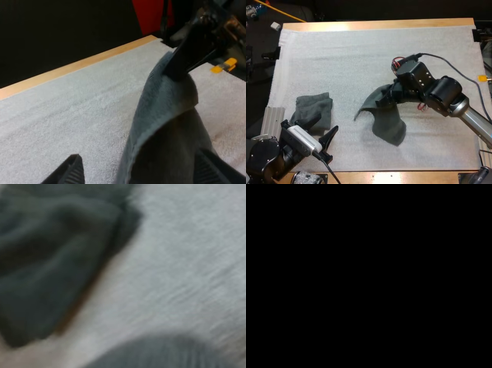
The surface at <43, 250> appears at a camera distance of 0.400 meters.
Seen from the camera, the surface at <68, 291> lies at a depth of 0.380 meters.
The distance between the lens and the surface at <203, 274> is 0.349 meters.
